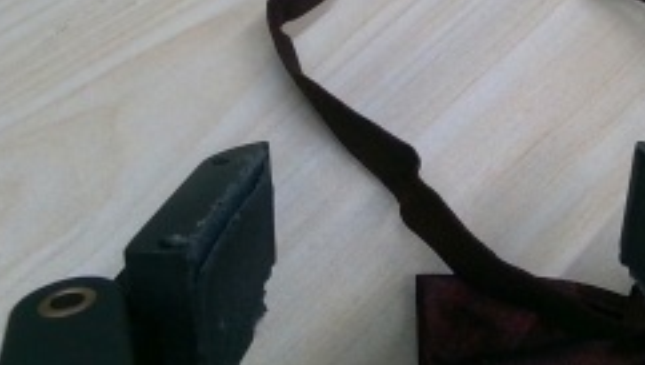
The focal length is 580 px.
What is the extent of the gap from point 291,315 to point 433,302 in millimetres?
33

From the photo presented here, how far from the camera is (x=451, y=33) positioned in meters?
0.169

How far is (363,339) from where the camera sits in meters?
0.136

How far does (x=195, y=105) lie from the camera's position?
0.163m

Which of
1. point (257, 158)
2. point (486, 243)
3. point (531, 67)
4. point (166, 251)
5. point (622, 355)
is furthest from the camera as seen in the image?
point (531, 67)

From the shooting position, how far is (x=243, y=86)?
0.165 metres

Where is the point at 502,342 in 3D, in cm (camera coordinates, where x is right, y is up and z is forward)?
(4.1, -3.7, 13.1)

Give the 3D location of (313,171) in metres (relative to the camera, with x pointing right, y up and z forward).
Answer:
(-0.002, 0.003, 0.154)

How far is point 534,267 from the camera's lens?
0.140 m

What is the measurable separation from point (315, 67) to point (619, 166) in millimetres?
90

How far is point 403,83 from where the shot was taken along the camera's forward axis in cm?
16.3

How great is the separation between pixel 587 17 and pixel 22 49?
0.168 metres

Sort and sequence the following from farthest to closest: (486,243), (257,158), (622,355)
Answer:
1. (486,243)
2. (622,355)
3. (257,158)

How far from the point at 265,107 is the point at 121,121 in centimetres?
3.8

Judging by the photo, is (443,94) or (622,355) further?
(443,94)

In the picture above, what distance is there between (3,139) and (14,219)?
0.077ft

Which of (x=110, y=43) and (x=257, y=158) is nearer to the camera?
(x=257, y=158)

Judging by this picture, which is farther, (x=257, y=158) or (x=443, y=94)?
(x=443, y=94)

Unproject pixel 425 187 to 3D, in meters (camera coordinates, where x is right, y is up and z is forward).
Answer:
(0.026, -0.001, 0.143)

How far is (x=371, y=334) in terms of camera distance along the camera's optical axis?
13.7 centimetres

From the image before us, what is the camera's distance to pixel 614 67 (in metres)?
0.162

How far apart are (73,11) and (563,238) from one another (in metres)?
0.154

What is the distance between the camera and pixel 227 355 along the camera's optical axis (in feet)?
0.268
